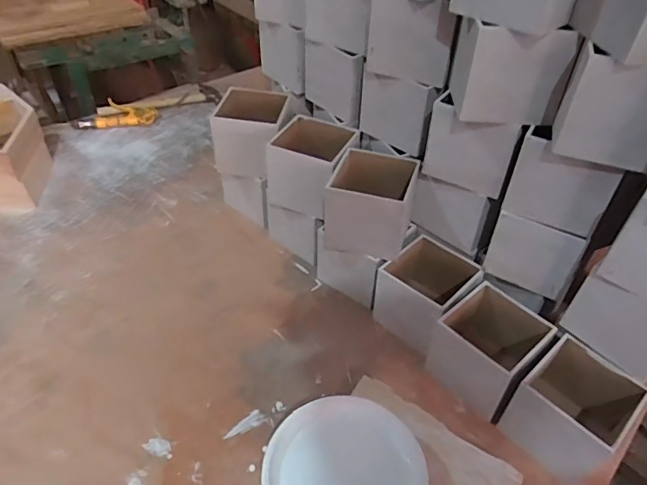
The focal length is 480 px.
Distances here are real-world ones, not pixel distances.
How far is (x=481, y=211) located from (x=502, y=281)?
105mm

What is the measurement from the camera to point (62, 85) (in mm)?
1964

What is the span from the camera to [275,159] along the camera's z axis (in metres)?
0.73

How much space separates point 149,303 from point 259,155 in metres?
0.29

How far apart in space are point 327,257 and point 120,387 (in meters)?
0.34

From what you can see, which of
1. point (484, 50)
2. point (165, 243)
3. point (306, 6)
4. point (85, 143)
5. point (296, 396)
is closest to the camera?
point (484, 50)

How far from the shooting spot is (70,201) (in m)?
0.94

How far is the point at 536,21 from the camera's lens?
0.49m

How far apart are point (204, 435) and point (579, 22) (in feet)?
2.11

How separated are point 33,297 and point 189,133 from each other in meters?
0.53

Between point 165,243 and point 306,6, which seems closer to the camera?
point 306,6

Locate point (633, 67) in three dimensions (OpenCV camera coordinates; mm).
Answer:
(297, -168, 451)

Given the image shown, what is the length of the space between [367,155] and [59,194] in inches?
24.41

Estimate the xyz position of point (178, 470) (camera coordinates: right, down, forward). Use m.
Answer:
(-0.169, 0.268, 0.576)

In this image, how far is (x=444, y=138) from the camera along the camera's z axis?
645 mm

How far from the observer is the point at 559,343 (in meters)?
0.62

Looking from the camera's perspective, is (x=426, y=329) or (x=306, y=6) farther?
(x=306, y=6)

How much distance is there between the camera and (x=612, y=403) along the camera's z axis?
58.6 centimetres

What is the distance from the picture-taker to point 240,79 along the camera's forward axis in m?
1.36

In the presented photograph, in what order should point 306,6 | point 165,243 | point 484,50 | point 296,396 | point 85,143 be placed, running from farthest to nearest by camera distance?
point 85,143 → point 165,243 → point 306,6 → point 296,396 → point 484,50

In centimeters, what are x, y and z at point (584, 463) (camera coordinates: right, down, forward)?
(28.7, 24.2, 51.8)

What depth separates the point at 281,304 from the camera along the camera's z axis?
0.78m

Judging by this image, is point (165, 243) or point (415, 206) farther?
point (165, 243)
